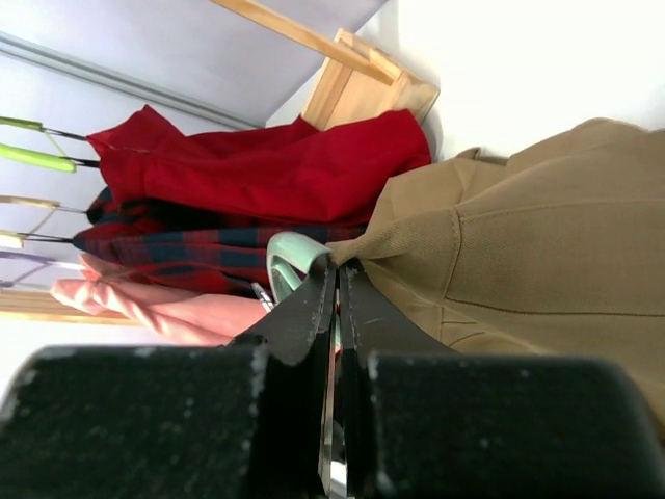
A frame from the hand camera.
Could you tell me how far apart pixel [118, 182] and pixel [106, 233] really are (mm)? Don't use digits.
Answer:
sixty-one millimetres
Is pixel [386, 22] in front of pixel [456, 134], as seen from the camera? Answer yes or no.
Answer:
no
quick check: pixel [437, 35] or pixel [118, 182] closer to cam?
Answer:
pixel [118, 182]
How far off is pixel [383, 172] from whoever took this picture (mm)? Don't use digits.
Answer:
five hundred eight millimetres
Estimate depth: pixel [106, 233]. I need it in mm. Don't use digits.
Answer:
four hundred sixty-seven millimetres
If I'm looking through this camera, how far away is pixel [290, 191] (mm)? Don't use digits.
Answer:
four hundred ninety-five millimetres
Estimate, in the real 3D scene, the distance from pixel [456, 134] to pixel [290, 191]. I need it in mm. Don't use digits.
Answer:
two hundred twenty-six millimetres
